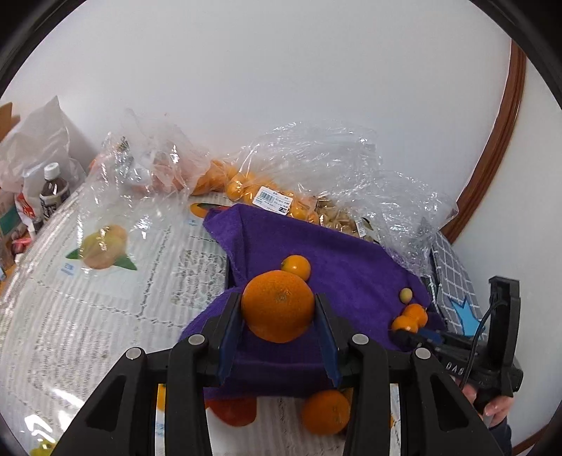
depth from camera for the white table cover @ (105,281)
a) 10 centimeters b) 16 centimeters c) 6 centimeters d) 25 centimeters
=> b
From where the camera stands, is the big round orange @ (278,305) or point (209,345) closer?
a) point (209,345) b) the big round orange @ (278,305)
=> a
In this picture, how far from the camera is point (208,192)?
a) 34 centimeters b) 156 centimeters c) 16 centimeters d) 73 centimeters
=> a
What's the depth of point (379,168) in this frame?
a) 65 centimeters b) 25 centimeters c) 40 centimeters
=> c
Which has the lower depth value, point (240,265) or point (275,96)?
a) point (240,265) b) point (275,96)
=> a
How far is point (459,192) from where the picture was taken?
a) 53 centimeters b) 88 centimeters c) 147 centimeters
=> a
